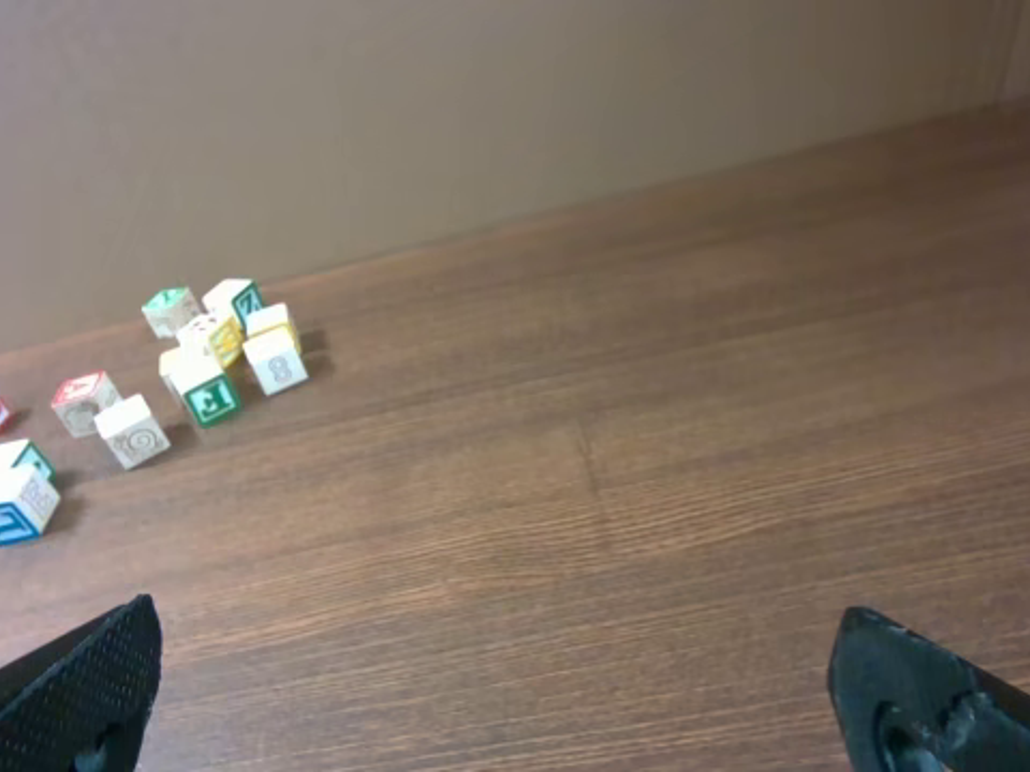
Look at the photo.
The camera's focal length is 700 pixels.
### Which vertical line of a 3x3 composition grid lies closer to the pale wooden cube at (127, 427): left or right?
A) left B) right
A

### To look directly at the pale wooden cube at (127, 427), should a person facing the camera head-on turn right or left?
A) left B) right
B

